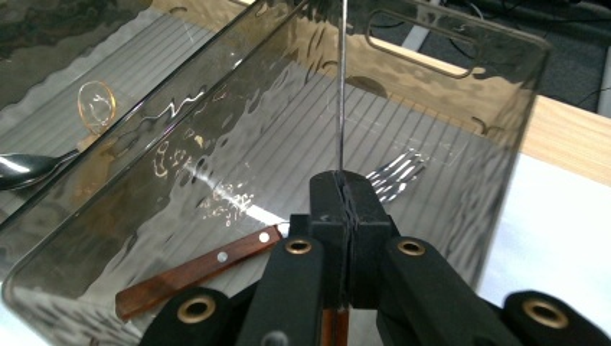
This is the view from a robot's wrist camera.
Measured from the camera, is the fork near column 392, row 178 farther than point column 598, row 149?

No.

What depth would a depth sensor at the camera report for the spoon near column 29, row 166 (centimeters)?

21.5 cm.

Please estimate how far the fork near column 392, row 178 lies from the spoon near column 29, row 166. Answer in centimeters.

25.4 cm.

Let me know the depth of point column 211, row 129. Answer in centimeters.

18.4 cm.

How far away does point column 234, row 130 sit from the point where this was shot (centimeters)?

20.8 cm.

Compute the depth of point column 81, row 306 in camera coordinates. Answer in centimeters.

15.0 cm.

